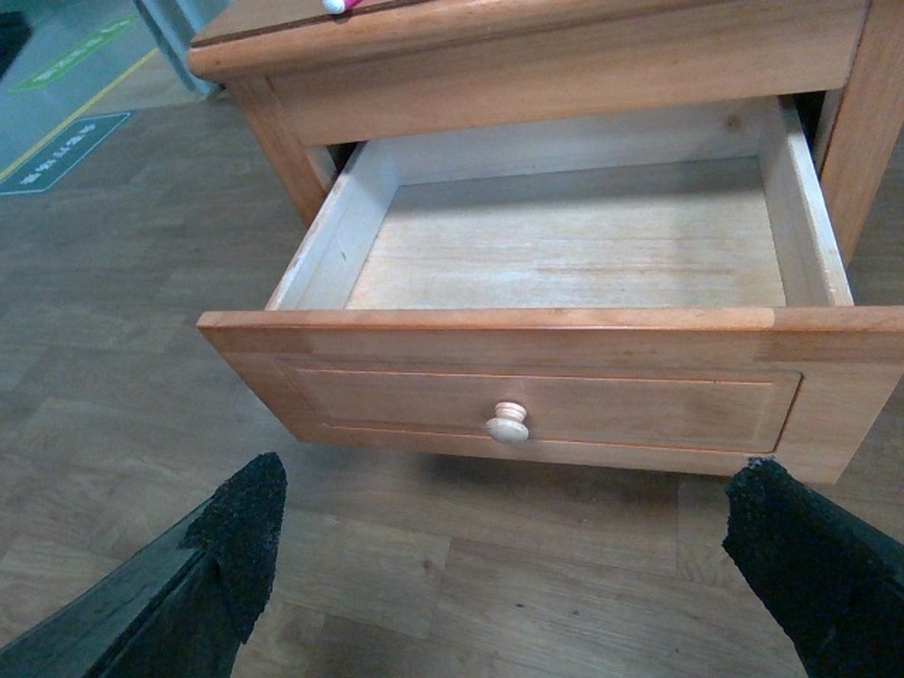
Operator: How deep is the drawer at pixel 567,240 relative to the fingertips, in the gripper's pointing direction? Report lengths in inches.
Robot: 14.4
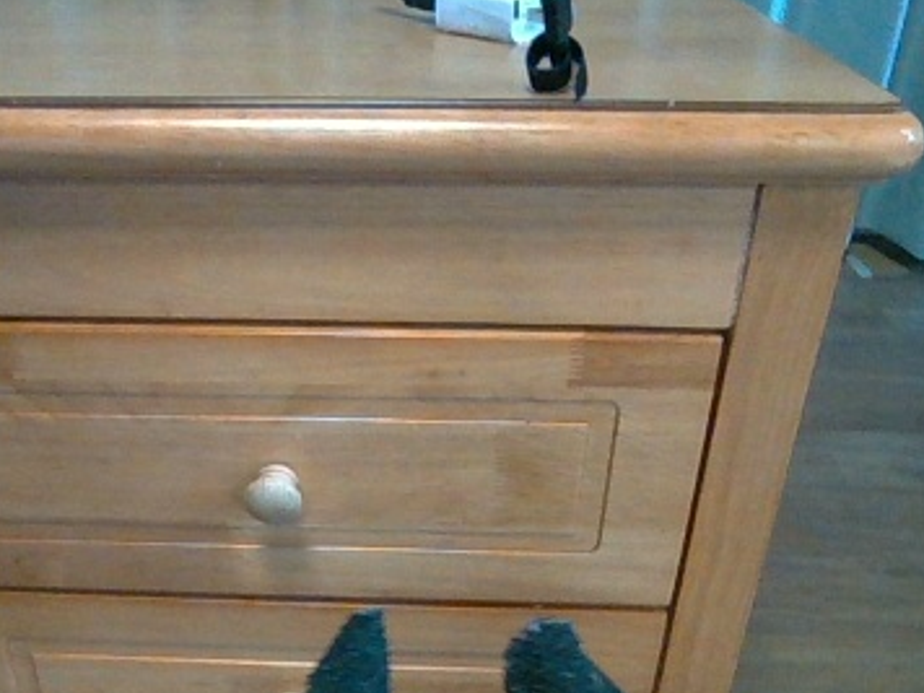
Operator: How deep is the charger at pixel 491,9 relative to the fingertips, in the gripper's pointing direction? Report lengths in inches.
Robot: 16.6
